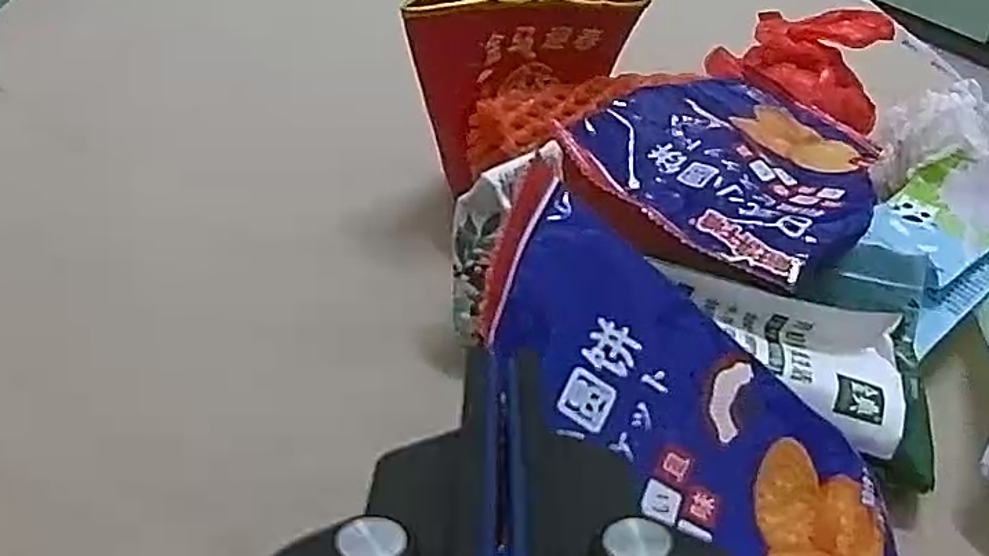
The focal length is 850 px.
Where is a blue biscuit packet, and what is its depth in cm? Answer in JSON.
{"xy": [752, 180], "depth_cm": 26.2}
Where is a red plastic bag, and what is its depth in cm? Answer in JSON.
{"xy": [797, 61], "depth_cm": 36.7}
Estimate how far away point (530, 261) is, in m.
0.18
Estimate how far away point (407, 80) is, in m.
0.39
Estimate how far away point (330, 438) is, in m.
0.21
